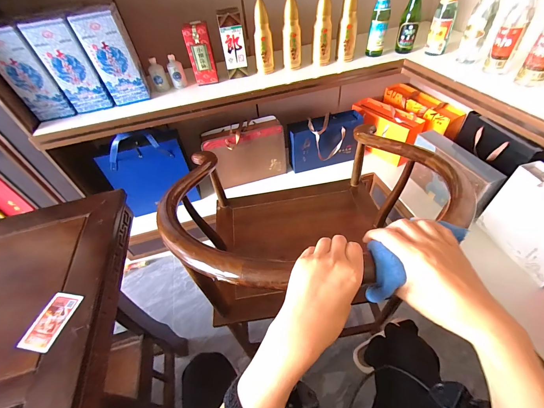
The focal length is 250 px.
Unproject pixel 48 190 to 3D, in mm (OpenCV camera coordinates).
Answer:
(-964, -60, 1078)

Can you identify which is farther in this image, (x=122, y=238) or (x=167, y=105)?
(x=167, y=105)

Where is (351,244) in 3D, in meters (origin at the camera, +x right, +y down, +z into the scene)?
(0.095, 0.048, 0.305)

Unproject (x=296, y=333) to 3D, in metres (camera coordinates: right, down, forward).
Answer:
(0.024, 0.127, 0.252)

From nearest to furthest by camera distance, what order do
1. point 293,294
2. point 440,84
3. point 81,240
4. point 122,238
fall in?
point 293,294 < point 81,240 < point 122,238 < point 440,84

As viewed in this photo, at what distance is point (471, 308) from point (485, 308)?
12mm

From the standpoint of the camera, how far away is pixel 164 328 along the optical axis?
0.886 metres

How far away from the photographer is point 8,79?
778mm

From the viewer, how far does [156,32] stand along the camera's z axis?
0.944m

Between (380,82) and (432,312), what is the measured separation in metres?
1.513

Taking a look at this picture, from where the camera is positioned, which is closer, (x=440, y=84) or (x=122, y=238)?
(x=122, y=238)

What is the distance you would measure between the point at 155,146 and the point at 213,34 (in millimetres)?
515

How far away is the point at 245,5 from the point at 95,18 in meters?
0.550

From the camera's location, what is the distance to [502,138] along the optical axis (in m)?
0.924

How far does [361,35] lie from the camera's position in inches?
45.17

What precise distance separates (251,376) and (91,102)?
1.019 m

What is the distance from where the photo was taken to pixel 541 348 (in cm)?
83.2

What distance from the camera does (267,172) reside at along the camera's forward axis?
131.6 centimetres

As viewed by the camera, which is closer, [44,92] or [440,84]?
[44,92]

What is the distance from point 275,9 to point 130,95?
69.6 centimetres

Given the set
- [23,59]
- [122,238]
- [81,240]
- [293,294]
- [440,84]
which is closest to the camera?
[293,294]

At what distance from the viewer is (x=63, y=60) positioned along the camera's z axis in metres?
0.776

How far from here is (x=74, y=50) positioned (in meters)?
0.779
